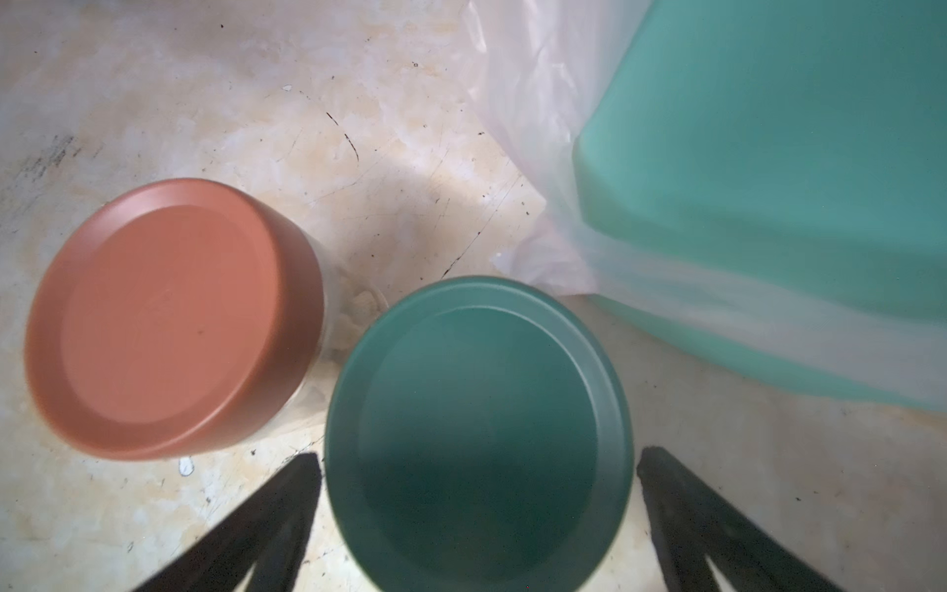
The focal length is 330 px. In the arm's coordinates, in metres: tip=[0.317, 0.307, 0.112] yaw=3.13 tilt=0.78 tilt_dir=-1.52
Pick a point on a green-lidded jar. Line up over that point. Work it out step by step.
Green-lidded jar: pixel (477, 425)
Spot straight below the gripper: (478, 480)
Error right in the image ≈ 0.001 m
Error up in the image ≈ 0.014 m
Image right, in the arm's axes = (cos(yaw), sin(yaw)) = (cos(3.13), sin(3.13)) = (-1.000, 0.012)
Image up, in the arm's axes = (-sin(yaw), cos(yaw)) = (-0.012, -1.000)
Move = error right · image right + error up · image up = 0.001 · (-1.000, 0.012) + 0.014 · (-0.012, -1.000) = (-0.001, -0.014) m
Target = tip + move = (0.317, 0.307) + (-0.001, -0.014) = (0.316, 0.293) m
Distance to move = √((-0.001)² + (-0.014)²) = 0.014 m
Lined up already (within 0.02 m)? 0.014 < 0.02, so yes
